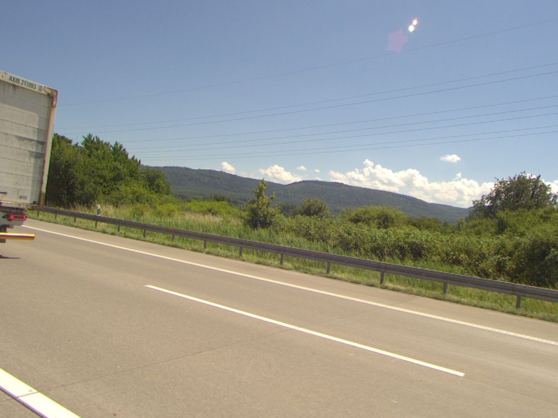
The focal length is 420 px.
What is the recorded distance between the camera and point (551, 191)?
54591 mm

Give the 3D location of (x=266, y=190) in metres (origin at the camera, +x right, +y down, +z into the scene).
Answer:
(-0.78, -1.15, 27.13)

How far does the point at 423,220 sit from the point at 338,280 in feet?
141

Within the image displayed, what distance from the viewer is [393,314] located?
329 inches

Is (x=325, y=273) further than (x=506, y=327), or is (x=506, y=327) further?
(x=325, y=273)

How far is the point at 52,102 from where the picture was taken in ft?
29.7

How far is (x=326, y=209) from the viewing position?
168 ft

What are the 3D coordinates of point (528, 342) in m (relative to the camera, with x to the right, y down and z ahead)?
(4.50, 2.32, 7.16)

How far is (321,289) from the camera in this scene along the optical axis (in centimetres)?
1084

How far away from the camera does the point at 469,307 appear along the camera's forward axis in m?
10.8

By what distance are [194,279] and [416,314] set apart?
504cm

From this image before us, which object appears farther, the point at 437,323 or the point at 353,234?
the point at 353,234

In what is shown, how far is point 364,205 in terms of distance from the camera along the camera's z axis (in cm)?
3386

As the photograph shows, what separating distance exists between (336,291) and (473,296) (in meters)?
6.03

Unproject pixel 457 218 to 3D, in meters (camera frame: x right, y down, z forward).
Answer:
(22.02, 1.13, 50.07)

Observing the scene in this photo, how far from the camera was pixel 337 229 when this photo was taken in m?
24.5

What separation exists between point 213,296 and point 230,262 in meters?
7.01

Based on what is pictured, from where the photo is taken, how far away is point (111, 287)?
7723 millimetres

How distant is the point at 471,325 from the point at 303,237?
53.4 feet

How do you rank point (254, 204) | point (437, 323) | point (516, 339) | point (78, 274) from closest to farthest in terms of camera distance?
point (516, 339)
point (437, 323)
point (78, 274)
point (254, 204)

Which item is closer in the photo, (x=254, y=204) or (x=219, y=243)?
(x=219, y=243)

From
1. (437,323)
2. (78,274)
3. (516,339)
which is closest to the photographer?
(516,339)

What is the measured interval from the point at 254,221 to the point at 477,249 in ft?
43.5
